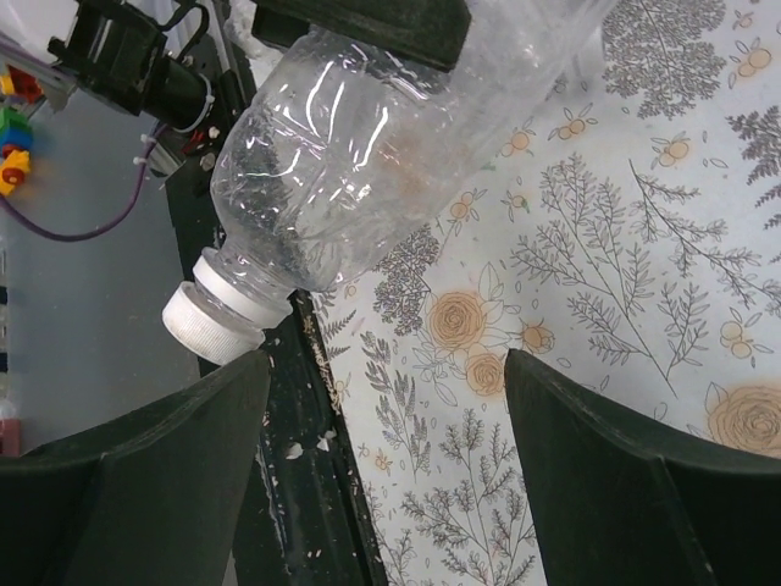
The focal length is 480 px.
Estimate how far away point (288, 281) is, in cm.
13.4
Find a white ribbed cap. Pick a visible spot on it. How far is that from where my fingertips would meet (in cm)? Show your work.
Where the fingertips would meet: pixel (386, 360), depth: about 14.9 cm
White ribbed cap: pixel (212, 341), depth: about 13.4 cm
Ahead = object depth - fingertip depth = 13.4 - 14.9 = -1.5 cm
Right of the fingertips: about -4.8 cm
Down from the fingertips: about -0.7 cm
Distance = sqrt(ahead^2 + right^2 + down^2) = sqrt((-1.5)^2 + (-4.8)^2 + (-0.7)^2) = 5.1 cm
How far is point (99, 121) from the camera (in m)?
0.646
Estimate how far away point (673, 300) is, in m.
0.258
